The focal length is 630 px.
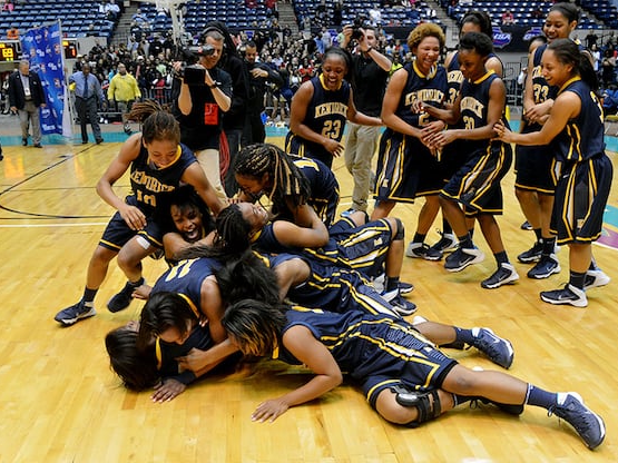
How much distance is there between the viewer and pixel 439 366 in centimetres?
259

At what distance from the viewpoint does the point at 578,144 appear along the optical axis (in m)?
3.73

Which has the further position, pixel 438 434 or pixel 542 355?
pixel 542 355

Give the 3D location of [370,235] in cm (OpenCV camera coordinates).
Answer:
(35, 2, 360)

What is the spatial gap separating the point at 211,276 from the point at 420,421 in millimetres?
1116

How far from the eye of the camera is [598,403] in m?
2.74

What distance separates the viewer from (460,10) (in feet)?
69.7

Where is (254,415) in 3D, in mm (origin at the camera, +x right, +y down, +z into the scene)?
(-234, 790, 2694)

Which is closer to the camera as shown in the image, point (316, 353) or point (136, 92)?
point (316, 353)

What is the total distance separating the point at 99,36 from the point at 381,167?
1831cm

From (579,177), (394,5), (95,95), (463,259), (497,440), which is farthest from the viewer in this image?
(394,5)

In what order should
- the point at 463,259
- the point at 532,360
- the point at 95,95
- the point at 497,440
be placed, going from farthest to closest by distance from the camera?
the point at 95,95
the point at 463,259
the point at 532,360
the point at 497,440

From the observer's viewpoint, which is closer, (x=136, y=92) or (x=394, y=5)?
(x=136, y=92)

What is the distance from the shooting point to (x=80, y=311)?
384 centimetres

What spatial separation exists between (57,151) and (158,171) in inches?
350

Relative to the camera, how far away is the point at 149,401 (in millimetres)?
2895

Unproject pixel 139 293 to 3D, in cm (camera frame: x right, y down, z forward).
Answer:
(-93, 34, 347)

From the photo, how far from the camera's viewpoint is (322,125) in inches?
182

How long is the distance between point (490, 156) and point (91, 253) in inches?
129

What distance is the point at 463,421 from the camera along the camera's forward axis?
2.62 m

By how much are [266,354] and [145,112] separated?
5.50 feet

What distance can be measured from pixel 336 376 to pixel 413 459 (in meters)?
0.48

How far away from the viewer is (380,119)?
496 cm
